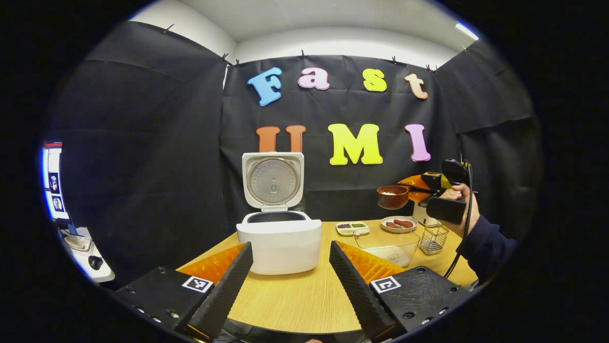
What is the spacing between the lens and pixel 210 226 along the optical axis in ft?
2.751

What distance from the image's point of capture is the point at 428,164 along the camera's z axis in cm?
84.1

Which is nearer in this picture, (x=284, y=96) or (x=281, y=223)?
(x=281, y=223)

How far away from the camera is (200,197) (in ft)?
2.630

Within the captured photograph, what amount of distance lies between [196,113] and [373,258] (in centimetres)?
105.9

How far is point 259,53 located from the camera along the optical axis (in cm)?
102.4

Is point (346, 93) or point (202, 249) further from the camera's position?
point (346, 93)

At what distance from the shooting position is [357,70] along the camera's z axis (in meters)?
0.921

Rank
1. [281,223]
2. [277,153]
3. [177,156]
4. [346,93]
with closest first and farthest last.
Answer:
[281,223]
[277,153]
[177,156]
[346,93]

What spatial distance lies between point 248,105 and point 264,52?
633mm

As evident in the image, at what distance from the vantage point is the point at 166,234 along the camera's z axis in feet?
1.843

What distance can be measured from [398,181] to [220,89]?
1.357 m

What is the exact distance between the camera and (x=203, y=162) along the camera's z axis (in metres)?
0.839

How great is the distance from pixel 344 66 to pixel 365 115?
1.483 feet

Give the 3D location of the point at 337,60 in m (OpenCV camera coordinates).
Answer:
(0.246, -0.911, 0.935)

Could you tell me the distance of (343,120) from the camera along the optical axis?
3.140ft

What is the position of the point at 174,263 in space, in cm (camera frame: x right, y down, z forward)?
(-69.6, 56.8, 55.1)

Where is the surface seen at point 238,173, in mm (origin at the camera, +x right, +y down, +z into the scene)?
(-411, 15, 981)

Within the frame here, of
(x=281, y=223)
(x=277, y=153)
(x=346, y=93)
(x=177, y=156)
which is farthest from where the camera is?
(x=346, y=93)

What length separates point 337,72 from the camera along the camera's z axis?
3.098 feet

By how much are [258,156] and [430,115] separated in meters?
1.113

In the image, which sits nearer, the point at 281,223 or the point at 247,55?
the point at 281,223

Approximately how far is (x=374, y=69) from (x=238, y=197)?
4.533ft
